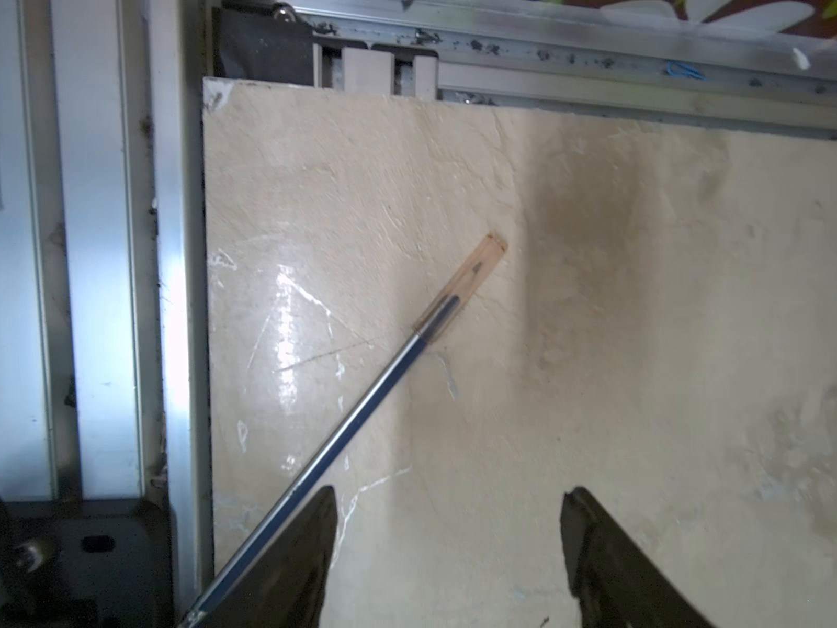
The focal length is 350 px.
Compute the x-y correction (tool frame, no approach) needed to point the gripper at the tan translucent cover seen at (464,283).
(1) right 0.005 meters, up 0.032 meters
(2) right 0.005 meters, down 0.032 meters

1

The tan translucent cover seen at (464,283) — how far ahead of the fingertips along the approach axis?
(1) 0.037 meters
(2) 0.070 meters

2

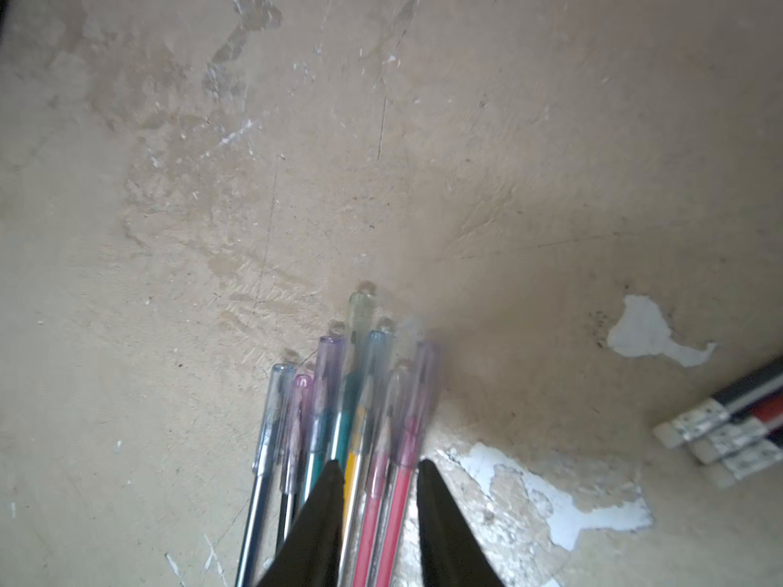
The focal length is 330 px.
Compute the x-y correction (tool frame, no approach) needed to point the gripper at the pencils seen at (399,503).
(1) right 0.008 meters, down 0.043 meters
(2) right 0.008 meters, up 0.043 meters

1

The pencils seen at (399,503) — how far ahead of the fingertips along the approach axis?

0.021 meters

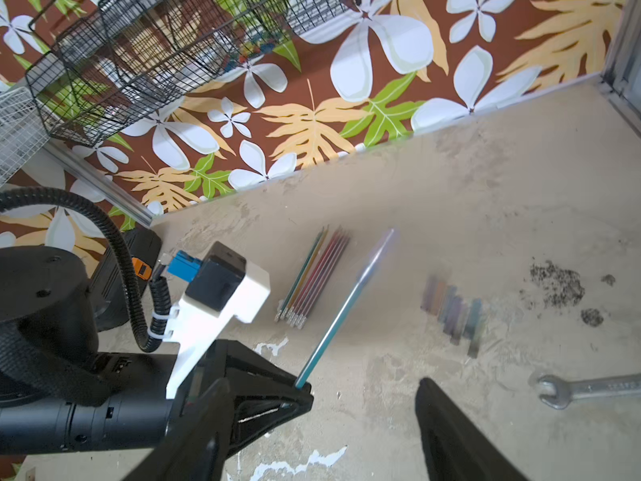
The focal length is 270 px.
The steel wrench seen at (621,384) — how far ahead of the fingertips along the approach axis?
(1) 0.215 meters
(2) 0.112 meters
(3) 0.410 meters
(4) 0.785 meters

2

